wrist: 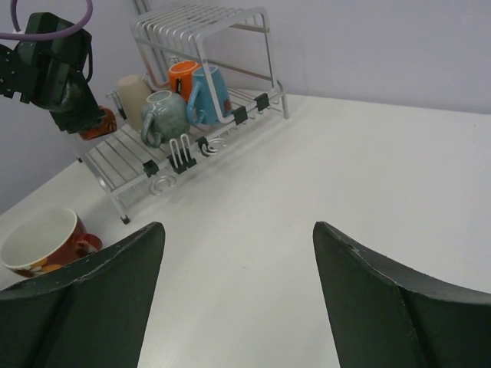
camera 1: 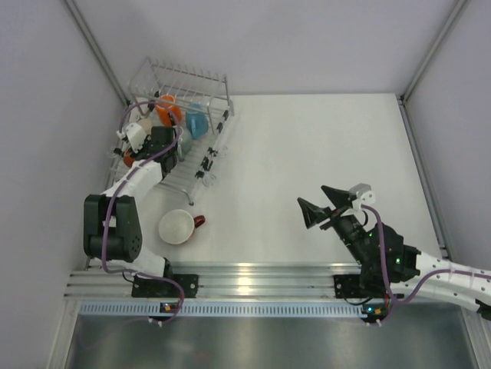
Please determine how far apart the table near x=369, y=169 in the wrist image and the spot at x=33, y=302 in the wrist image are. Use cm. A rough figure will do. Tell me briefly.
Somewhere around 53 cm.
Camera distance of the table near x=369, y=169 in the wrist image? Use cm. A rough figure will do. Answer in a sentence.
The camera is 52 cm from the table near x=369, y=169 in the wrist image.
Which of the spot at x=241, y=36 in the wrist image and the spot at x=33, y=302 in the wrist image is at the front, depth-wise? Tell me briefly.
Going with the spot at x=33, y=302 in the wrist image.
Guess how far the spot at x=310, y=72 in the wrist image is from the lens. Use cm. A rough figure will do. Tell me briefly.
About 72 cm.
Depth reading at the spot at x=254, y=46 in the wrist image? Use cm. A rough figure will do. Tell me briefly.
Estimated at 75 cm.
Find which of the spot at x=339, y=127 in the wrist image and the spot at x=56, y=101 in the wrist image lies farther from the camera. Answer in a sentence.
My answer is the spot at x=339, y=127 in the wrist image.
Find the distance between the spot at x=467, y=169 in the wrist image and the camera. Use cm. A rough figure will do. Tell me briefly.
Estimated at 48 cm.
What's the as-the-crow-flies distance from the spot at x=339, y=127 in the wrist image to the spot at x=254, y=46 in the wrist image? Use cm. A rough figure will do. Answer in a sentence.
My estimate is 31 cm.
